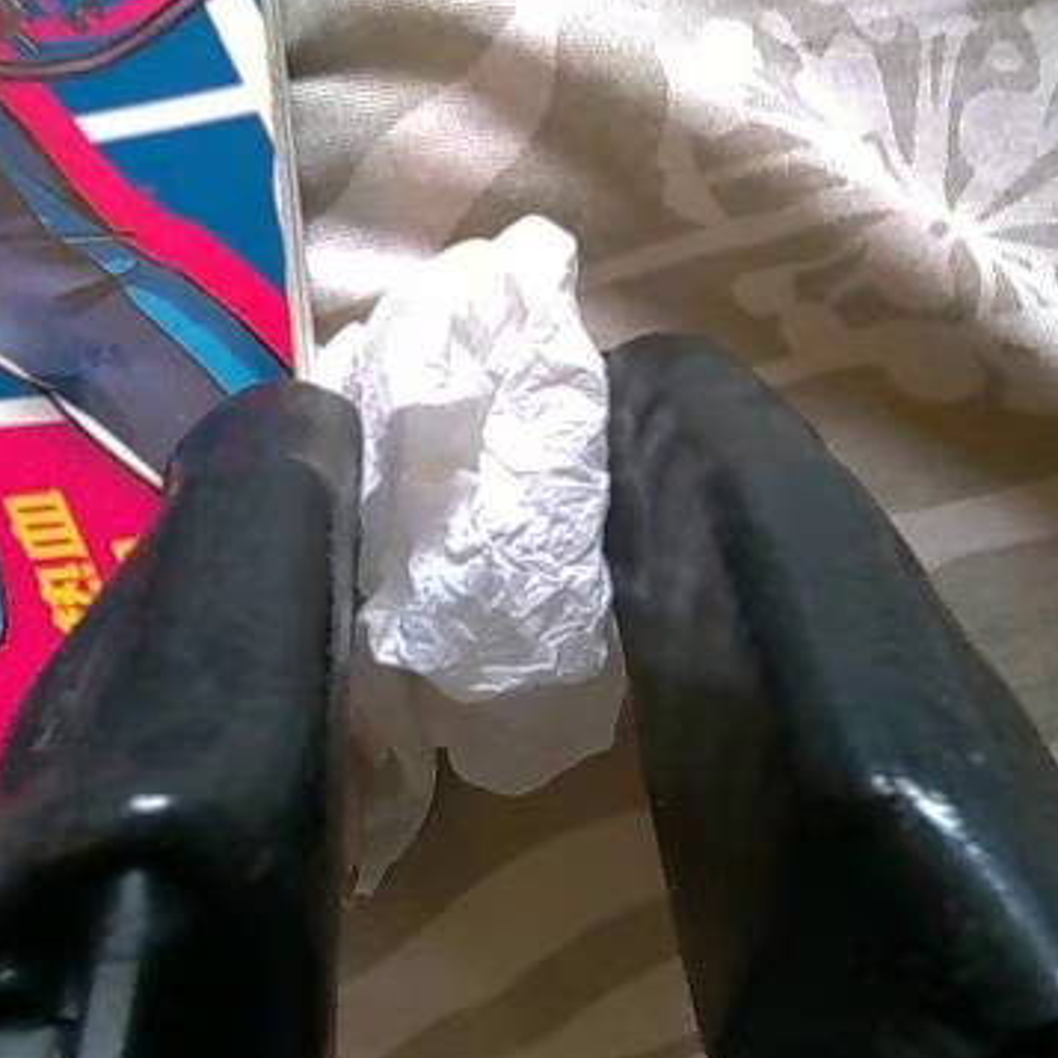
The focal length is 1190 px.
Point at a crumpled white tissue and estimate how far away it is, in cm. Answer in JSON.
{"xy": [475, 487], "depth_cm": 10.5}
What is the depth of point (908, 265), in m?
0.112
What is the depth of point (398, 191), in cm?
11.4
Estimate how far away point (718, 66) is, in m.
0.115
